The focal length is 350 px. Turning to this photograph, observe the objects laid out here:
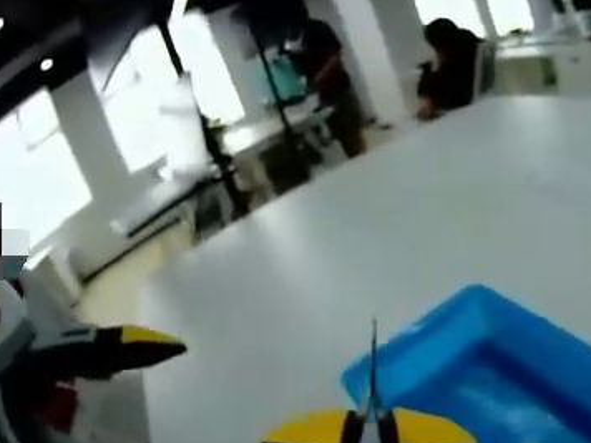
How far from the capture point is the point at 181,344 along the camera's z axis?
22.9 cm

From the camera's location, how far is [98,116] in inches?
137.89

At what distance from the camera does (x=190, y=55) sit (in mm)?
3752

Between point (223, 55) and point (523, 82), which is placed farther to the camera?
point (223, 55)

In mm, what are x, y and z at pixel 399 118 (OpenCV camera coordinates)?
(1175, -1220, 3865)

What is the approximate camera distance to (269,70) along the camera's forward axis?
177.5 cm

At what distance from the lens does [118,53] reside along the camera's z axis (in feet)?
2.496

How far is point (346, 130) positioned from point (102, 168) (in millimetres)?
2876

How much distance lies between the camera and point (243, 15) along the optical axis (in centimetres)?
165.6

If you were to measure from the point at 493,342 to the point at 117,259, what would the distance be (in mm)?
4385

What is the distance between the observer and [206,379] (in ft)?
1.134

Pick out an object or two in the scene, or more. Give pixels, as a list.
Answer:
- tweezers [372,395]

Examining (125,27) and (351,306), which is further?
(125,27)

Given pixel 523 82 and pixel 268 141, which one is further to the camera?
pixel 523 82

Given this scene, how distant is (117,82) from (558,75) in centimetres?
432.4

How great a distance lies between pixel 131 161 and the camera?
377.3 centimetres

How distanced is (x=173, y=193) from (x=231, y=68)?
12.011 feet

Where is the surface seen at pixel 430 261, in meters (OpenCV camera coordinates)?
(0.150, 0.044, 0.369)
